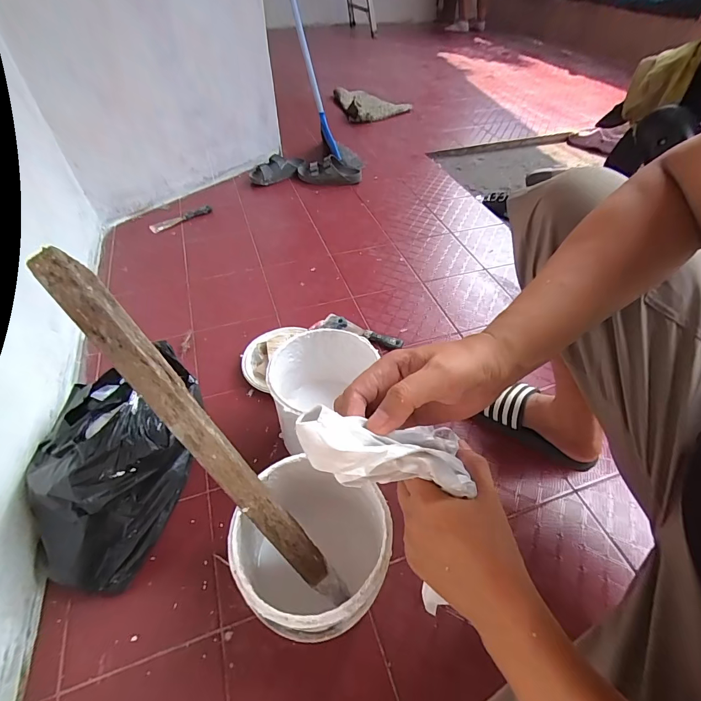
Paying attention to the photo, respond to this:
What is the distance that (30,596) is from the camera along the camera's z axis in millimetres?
536

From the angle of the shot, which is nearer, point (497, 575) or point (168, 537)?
point (497, 575)

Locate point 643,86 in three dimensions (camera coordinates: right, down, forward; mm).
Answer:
(746, -670, 952)

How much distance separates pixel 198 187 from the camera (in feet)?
4.838

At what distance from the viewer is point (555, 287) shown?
1.000 ft

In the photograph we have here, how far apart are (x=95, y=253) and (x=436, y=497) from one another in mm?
1273

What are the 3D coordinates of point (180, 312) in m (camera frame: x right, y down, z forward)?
(-0.455, -0.102, 1.000)

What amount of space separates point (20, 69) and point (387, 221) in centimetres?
108.3

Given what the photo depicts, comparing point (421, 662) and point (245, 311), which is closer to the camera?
point (421, 662)

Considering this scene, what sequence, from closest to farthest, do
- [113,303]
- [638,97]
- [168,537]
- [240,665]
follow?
[113,303]
[240,665]
[168,537]
[638,97]

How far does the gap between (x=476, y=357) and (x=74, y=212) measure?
135.7 centimetres

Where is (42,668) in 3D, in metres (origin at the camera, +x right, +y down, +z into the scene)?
(-0.406, 0.420, 0.494)

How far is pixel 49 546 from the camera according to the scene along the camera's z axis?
1.701ft

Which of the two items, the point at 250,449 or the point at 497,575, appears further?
the point at 250,449

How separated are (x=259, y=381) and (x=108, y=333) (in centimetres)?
43.3

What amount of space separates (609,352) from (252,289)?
0.835m

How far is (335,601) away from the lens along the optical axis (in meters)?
0.497

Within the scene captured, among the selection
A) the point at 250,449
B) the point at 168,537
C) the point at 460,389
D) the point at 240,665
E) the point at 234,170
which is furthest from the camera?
the point at 234,170

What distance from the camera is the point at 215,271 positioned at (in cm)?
106.3

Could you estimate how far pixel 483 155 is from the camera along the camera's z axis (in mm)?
1674

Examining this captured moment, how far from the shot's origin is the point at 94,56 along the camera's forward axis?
44.33 inches

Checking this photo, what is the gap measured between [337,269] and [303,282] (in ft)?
0.355

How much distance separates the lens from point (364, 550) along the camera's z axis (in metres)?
0.539
